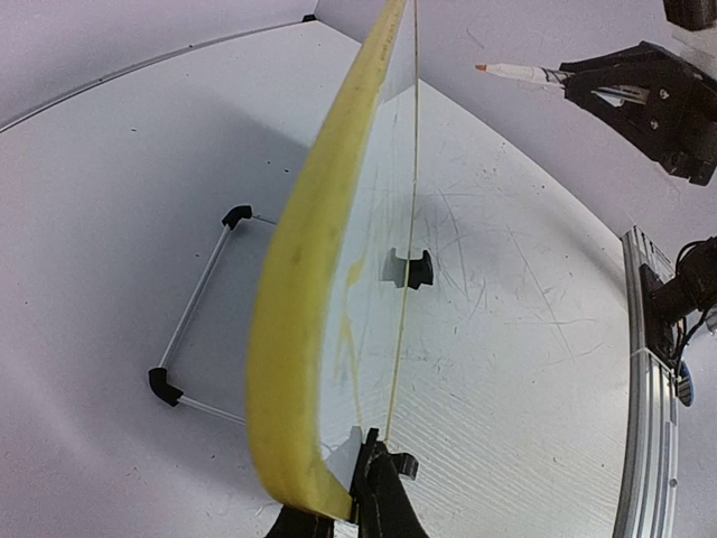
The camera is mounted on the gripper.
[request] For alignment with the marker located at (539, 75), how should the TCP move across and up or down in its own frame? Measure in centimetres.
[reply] Move 11.1 cm to the right and 10.6 cm up.
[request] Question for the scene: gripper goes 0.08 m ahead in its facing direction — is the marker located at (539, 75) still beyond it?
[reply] yes
